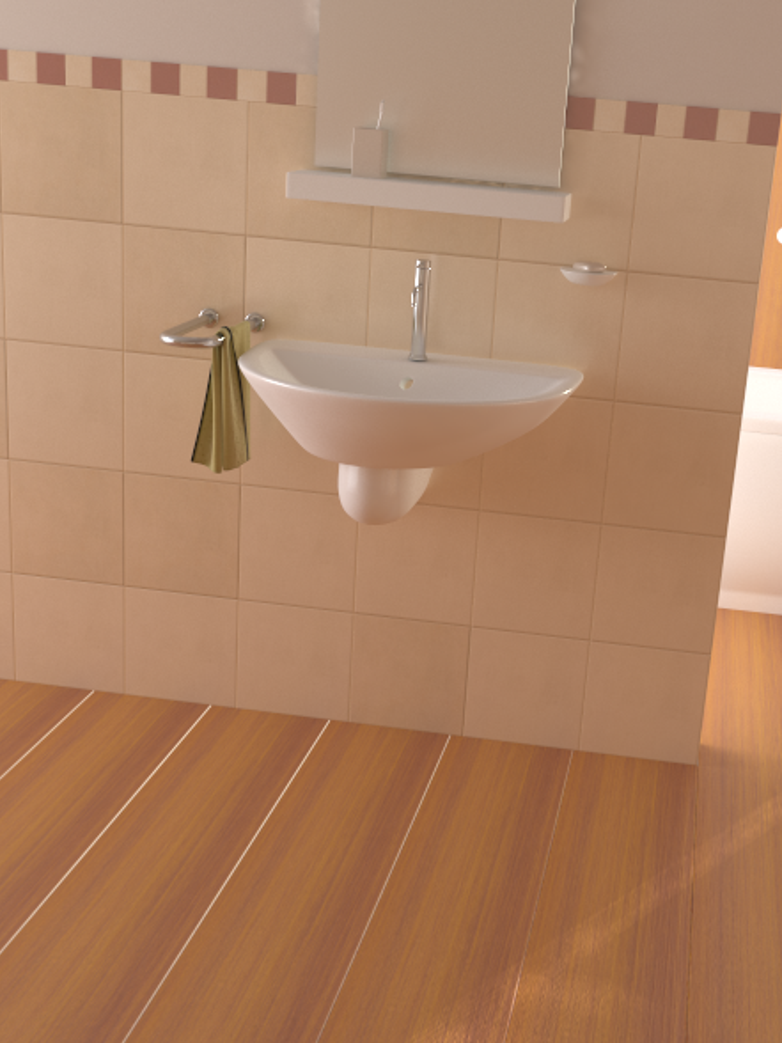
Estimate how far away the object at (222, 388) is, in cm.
322.9
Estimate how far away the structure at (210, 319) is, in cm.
319.6
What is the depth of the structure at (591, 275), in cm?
318.1
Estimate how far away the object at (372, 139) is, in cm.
312.0
